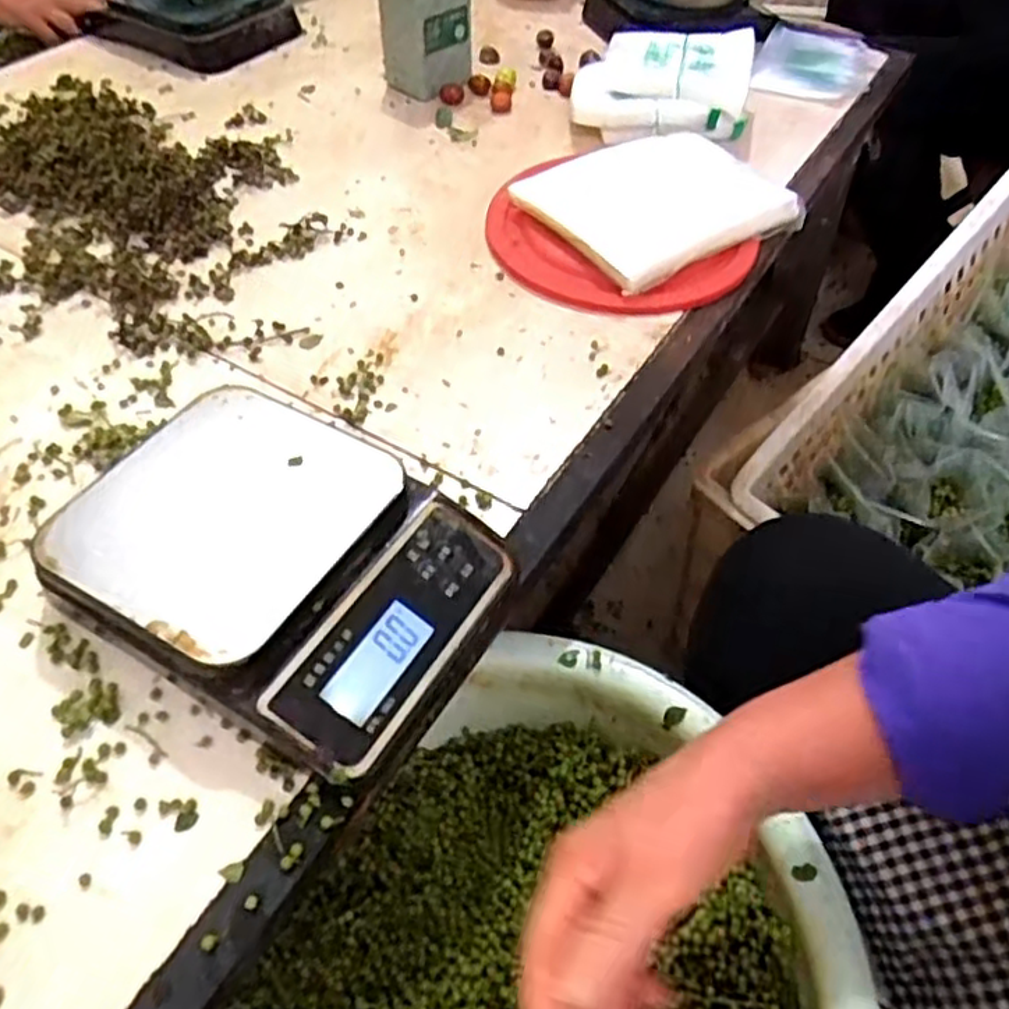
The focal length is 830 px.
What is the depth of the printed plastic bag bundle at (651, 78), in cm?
83.7
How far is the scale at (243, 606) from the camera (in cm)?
44.3
